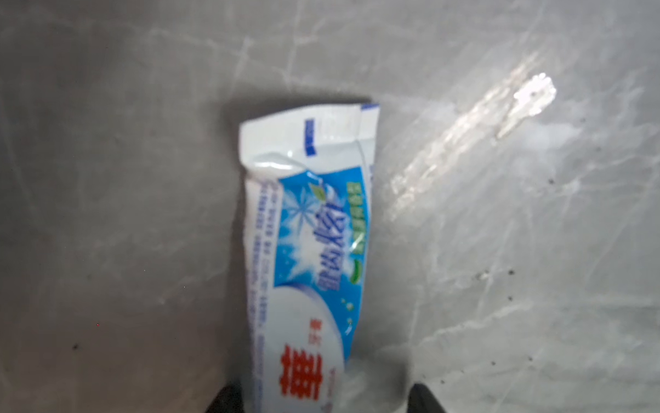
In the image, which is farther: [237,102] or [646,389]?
[646,389]

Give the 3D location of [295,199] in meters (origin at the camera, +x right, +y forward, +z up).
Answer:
(-0.007, 0.073, 0.001)

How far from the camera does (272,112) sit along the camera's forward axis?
7.3cm

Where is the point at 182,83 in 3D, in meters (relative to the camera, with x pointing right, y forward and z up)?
(-0.028, 0.070, 0.022)

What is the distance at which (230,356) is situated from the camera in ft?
0.304

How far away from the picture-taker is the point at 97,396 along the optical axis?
0.093 metres

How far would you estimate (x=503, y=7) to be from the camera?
0.233 ft

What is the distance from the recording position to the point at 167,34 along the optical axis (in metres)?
0.067

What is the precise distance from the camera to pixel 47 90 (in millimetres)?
68

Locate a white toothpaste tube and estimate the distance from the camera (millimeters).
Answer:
(306, 272), 76 millimeters

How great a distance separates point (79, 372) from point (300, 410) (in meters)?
0.055

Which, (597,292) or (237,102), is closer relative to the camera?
(237,102)

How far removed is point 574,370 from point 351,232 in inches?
3.23

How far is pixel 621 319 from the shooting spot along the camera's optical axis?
10.2cm

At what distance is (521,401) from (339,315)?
6.8cm

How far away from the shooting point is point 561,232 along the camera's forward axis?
9.0 cm

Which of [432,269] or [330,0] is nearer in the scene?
[330,0]

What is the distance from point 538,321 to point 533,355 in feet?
0.035
